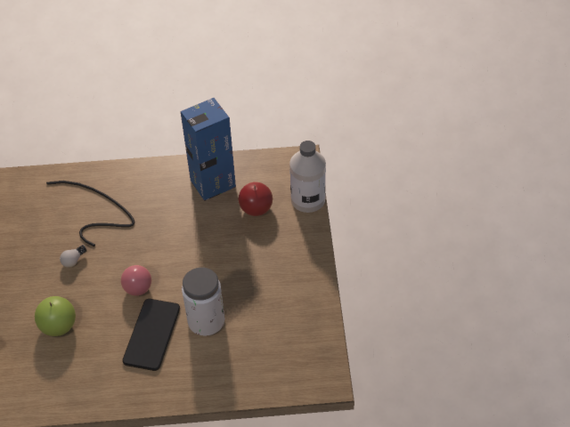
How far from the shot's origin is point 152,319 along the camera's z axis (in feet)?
5.974

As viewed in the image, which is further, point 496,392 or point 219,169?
point 496,392

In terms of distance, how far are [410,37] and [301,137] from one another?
1.888 ft

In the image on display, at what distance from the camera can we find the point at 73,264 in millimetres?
1895

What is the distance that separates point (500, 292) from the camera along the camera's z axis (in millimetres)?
2666

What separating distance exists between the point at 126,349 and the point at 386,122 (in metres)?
1.511

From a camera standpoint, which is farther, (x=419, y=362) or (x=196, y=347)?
(x=419, y=362)

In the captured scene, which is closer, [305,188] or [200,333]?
[200,333]

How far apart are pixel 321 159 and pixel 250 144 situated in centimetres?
113.2

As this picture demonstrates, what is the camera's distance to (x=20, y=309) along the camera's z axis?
185.2cm

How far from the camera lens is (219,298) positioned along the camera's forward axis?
1745 millimetres

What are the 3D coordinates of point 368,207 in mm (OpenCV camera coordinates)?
(238, -17, 2859)

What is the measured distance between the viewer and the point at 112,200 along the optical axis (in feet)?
6.579

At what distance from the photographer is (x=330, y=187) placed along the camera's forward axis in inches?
114.57

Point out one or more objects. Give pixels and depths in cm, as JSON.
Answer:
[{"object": "bottle", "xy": [307, 178], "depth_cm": 190.2}]

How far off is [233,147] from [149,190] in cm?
101.1

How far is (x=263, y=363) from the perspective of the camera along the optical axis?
5.800 feet

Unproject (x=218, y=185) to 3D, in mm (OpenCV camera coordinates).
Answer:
(-132, -56, 1994)
